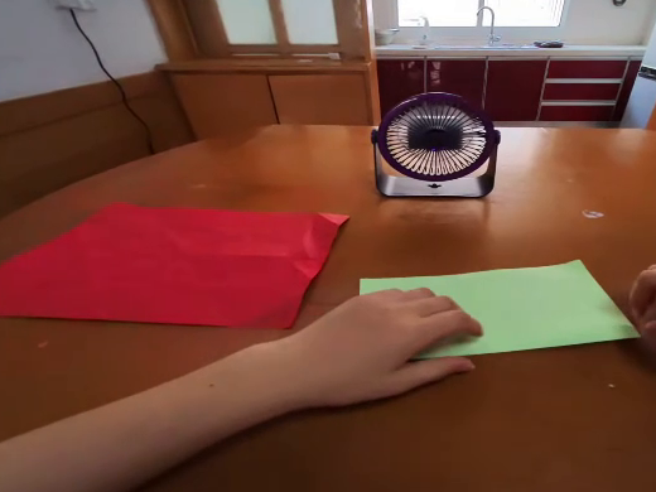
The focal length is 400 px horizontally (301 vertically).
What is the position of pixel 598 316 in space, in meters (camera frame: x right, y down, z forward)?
(0.212, 0.076, 0.290)

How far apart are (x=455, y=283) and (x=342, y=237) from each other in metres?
0.155

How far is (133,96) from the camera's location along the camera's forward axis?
1656 millimetres

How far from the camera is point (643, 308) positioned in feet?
0.856

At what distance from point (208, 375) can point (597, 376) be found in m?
0.245

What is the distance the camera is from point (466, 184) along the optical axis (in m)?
0.529

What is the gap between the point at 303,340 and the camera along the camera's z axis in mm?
266

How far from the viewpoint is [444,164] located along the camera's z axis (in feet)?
1.622

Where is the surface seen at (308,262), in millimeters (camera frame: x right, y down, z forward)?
(-15, 20, 424)

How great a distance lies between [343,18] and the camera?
162.1 centimetres

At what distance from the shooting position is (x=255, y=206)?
55.3 centimetres

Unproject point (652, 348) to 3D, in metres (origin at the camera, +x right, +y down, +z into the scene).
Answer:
(0.235, 0.102, 0.263)

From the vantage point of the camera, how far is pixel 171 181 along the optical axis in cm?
67.4

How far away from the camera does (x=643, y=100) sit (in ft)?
6.617
